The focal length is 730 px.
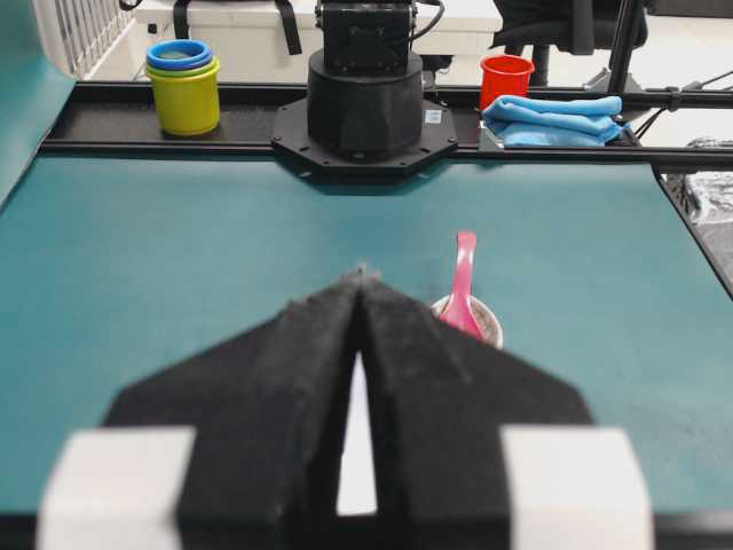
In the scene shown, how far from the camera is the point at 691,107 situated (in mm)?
1022

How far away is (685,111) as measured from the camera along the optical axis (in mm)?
1022

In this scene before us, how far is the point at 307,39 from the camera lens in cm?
131.9

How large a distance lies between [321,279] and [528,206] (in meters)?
0.25

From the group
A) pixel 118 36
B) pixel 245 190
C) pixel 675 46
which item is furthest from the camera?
pixel 675 46

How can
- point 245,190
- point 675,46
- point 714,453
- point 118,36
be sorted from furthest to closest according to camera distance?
point 675,46
point 118,36
point 245,190
point 714,453

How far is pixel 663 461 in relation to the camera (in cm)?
48.7

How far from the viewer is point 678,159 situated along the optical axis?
852 millimetres

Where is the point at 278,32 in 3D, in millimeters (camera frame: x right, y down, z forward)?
(-134, -428, 1311)

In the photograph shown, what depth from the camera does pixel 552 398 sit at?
7.0cm

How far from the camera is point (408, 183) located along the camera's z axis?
78.5 cm

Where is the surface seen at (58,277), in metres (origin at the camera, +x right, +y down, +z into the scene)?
(-0.253, 0.007, 0.626)

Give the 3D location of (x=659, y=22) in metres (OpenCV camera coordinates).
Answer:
(1.706, -1.383, 4.045)

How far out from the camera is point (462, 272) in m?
0.54

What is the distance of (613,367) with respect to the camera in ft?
1.85

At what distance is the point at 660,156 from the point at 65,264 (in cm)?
65.6

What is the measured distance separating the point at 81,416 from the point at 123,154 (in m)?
0.39

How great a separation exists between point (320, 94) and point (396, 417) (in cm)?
75.4

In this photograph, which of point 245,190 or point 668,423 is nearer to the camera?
point 668,423

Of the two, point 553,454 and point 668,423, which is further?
point 668,423

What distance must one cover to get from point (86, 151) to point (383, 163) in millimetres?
331

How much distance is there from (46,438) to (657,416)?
0.43m

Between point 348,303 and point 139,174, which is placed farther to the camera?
point 139,174
